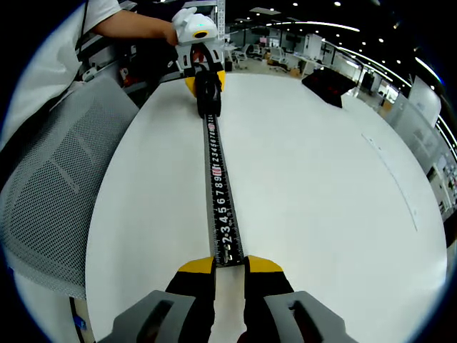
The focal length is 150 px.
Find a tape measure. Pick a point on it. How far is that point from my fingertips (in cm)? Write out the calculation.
Where the fingertips would meet: pixel (235, 250), depth ~ 12.5 cm
Tape measure: pixel (227, 246), depth ~ 12.1 cm
Ahead = object depth - fingertip depth = 12.1 - 12.5 = -0.4 cm
Right of the fingertips ~ -0.7 cm
Down from the fingertips ~ -0.6 cm
Total distance = sqrt(ahead**2 + right**2 + down**2) = sqrt((-0.4)**2 + (-0.7)**2 + (-0.6)**2) = 1.0 cm
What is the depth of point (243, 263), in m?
0.11
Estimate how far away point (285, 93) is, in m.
0.35
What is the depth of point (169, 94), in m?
0.37
